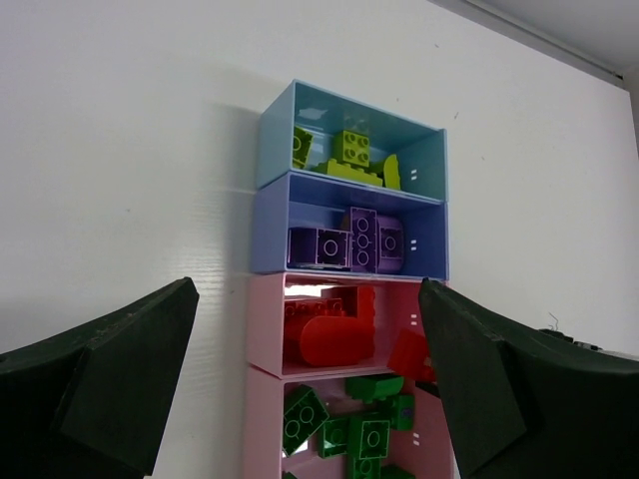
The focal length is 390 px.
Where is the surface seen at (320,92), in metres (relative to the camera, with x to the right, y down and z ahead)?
(-0.002, -0.119, 0.315)

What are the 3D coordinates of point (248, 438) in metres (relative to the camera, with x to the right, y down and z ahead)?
(-0.060, 0.158, 0.309)

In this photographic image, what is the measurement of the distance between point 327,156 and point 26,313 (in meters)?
0.28

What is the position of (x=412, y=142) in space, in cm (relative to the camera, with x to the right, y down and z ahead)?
(9.3, -10.1, 40.5)

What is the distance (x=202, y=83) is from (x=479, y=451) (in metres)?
0.34

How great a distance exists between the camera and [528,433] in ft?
0.24

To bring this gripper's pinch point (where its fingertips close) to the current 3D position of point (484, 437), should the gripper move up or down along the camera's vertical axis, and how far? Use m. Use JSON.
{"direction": "down", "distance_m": 0.028}

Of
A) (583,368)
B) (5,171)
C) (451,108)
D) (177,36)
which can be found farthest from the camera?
(451,108)

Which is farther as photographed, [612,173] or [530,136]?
[612,173]

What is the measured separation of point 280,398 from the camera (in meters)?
0.27

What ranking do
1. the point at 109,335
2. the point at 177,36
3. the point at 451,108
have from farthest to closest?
1. the point at 451,108
2. the point at 177,36
3. the point at 109,335

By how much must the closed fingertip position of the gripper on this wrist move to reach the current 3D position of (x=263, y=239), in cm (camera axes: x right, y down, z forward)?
(-4.2, -1.9, 17.0)

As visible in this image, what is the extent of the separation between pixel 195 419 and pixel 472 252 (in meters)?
0.37

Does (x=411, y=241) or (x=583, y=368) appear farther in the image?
(x=411, y=241)

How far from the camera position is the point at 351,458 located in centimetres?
35.5

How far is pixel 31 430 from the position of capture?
0.219ft

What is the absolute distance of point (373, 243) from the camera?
38.1cm

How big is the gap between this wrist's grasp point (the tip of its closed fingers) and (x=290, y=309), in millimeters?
185

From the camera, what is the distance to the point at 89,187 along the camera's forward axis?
28.3 centimetres

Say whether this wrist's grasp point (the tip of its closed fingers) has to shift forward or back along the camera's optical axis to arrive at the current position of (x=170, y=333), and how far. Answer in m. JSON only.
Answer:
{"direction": "back", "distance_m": 0.023}

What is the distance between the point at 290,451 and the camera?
312mm

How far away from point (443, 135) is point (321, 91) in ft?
0.44

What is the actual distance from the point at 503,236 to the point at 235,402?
405mm

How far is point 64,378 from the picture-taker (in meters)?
0.07

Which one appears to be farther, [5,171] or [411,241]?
[411,241]

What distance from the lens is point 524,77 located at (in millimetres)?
604

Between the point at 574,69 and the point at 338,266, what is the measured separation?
2.150 ft
